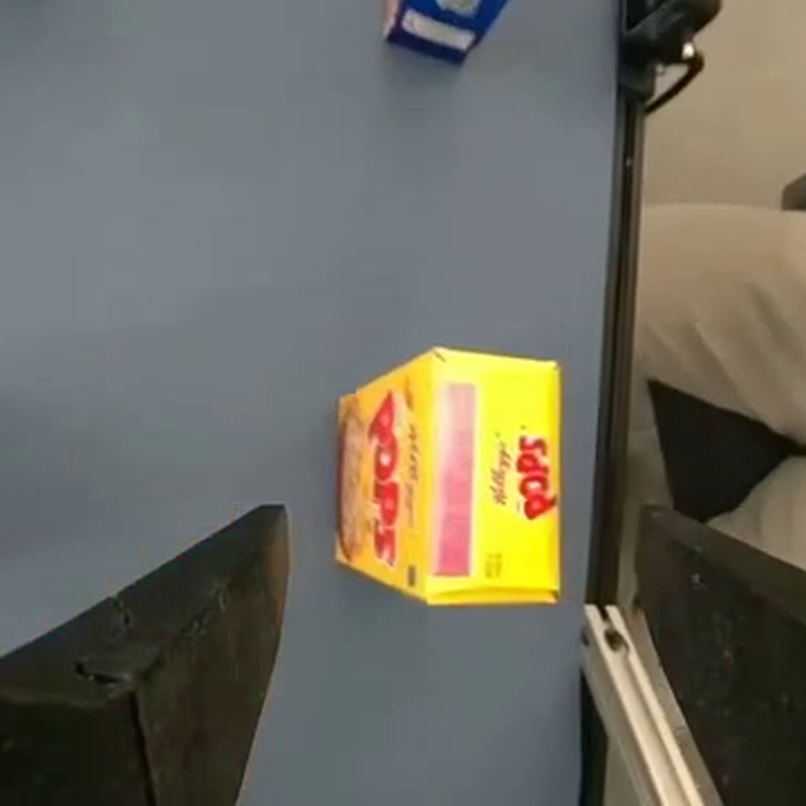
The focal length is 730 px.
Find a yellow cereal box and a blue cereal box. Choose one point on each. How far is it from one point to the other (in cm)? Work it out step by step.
Yellow cereal box: at (448, 428), depth ≈ 19.5 cm
Blue cereal box: at (453, 34), depth ≈ 33.9 cm
Difference in the image plane ≈ 18.2 cm
Depth difference = 33.9 − 19.5 = 14.4 cm
Total distance = √(difference in the image plane² + depth difference²) = √(18.2² + 14.4²) = 23.2 cm
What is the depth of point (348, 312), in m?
0.330
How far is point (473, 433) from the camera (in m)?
0.196
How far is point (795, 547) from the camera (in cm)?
53.8
